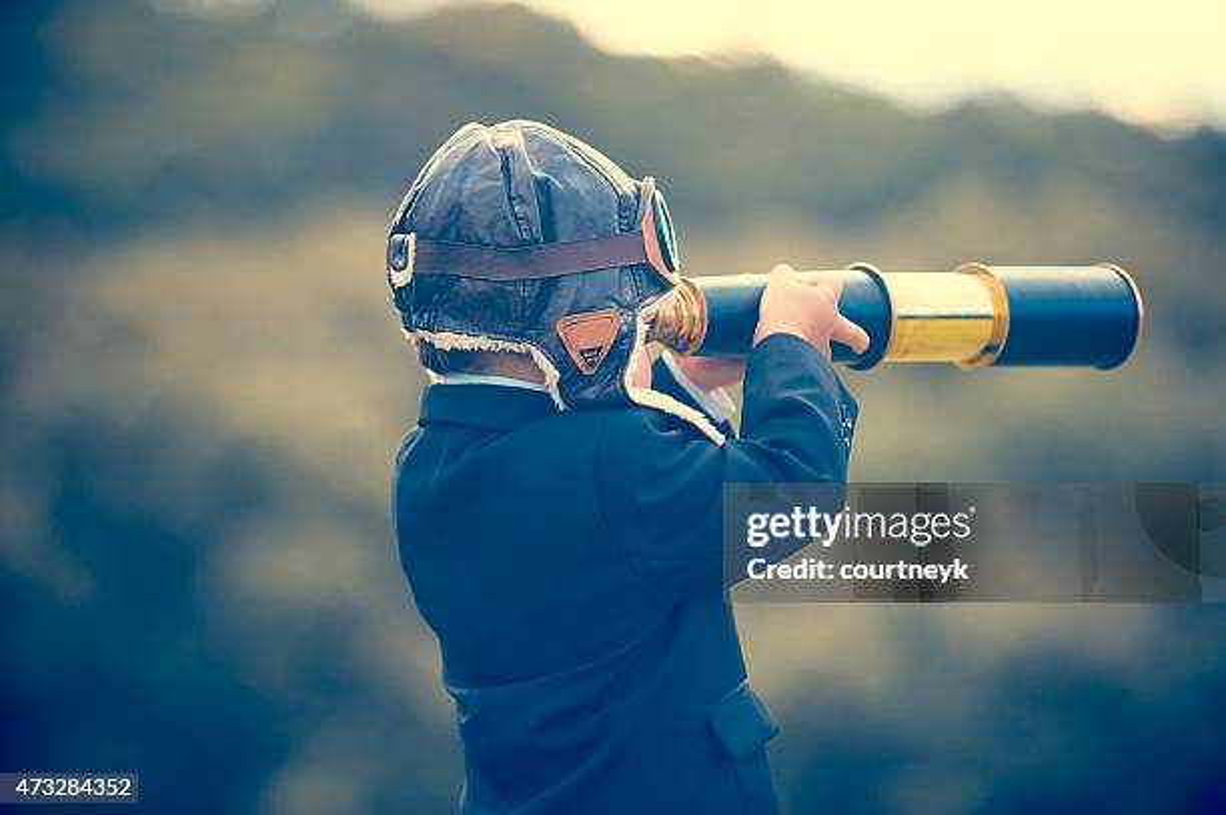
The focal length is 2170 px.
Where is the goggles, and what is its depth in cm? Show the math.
Pixel: (543, 255)
Endpoints: (387, 267), (676, 239)
Apparent size = √((676 − 387)² + (267 − 239)²) = 290 px
Actual size ≈ 21.0 cm
Depth = focal length × actual size ÷ apparent size = 2170 × 21.0 ÷ 290 = 157.1 cm
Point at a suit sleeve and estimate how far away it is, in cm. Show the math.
Pixel: (698, 469)
Endpoints: (616, 541), (836, 377)
Apparent size = √((836 − 616)² + (541 − 377)²) = 274 px
Actual size ≈ 19.6 cm
Depth = focal length × actual size ÷ apparent size = 2170 × 19.6 ÷ 274 = 155.2 cm
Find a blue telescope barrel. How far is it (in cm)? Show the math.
Pixel: (936, 315)
Endpoints: (652, 315), (1140, 315)
Apparent size = 1140 − 652 = 488 px
Actual size ≈ 40.5 cm
Depth = focal length × actual size ÷ apparent size = 2170 × 40.5 ÷ 488 = 180.1 cm
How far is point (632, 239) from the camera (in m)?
1.58
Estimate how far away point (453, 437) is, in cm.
159.7
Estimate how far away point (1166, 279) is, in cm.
219.5
